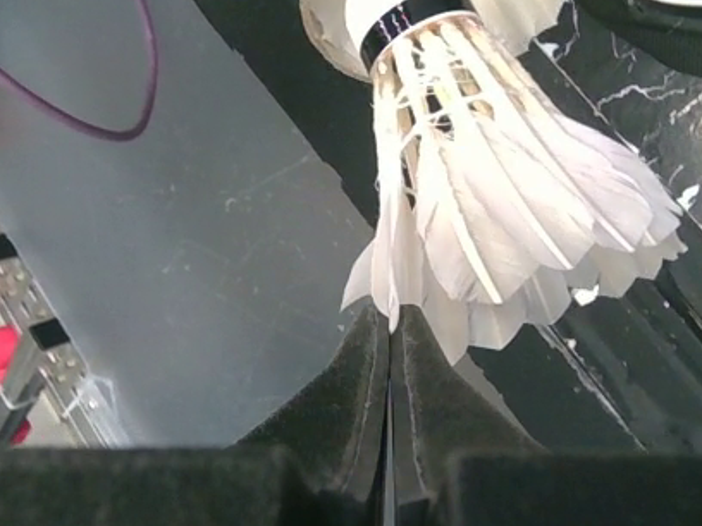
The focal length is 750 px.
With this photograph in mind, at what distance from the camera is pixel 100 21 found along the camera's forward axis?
1.951 ft

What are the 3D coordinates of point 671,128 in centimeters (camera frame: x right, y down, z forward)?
(15.1, -6.4, 33.8)

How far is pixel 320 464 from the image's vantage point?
72mm

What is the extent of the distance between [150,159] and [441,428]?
21.64 inches

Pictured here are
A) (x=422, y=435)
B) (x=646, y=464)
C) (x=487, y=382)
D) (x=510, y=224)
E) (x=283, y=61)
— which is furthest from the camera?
(x=283, y=61)

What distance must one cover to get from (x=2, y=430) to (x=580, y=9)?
78.0 cm

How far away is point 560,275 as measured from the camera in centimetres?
12.6

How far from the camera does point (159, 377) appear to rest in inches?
26.36

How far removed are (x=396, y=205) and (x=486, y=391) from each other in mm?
319

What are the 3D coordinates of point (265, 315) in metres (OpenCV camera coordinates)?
(-0.061, 0.038, 0.555)

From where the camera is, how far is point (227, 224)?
0.557 metres

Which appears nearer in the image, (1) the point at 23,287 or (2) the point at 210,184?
(2) the point at 210,184

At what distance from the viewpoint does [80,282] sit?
71.5cm

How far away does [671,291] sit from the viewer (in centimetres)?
36.3

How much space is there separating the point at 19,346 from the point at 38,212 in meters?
0.149

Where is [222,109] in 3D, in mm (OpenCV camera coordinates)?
(-90, -110, 529)

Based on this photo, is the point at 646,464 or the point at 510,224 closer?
the point at 646,464

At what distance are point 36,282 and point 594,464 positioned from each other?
2.641 feet

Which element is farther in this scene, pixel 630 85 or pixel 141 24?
pixel 141 24

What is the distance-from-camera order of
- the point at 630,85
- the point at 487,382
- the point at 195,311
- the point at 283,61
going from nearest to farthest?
the point at 630,85, the point at 487,382, the point at 283,61, the point at 195,311

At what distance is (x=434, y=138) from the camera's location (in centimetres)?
13.6

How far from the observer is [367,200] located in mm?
464

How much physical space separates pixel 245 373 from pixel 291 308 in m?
0.085
